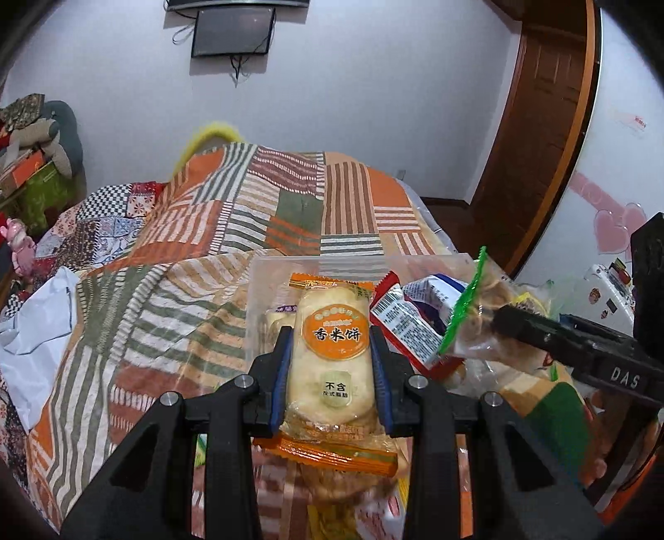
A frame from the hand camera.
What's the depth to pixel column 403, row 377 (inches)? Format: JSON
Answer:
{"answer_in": 3.2}
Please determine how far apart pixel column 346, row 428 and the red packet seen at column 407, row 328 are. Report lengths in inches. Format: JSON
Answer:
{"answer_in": 5.8}
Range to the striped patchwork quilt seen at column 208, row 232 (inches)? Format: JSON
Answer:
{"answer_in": 16.1}
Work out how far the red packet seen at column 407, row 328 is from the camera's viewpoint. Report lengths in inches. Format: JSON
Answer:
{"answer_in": 8.6}
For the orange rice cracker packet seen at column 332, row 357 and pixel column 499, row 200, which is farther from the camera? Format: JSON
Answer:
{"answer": "pixel column 499, row 200"}
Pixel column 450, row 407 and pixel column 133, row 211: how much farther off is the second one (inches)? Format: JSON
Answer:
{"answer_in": 23.1}
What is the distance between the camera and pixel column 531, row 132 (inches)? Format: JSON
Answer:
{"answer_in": 51.0}
